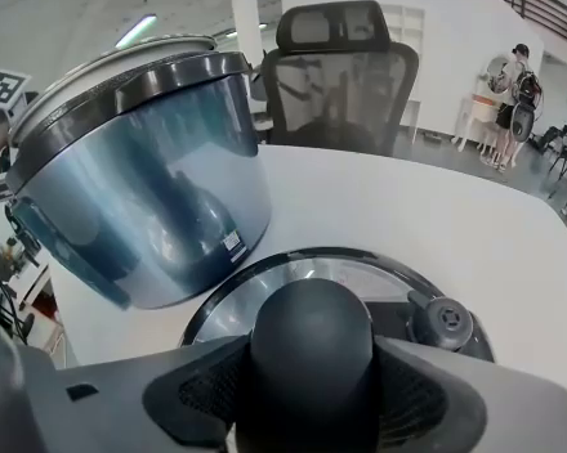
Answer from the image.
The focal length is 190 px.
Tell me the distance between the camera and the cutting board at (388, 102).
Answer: I can't answer that: there isn't a cutting board in the photo.
Less than 2.6 cm between the lens and the spot at pixel (304, 394)? Write 1 for yes and 0 for no.
Answer: 0
Do you see a round black knob anywhere? Write 1 for yes and 0 for no.
Answer: 1
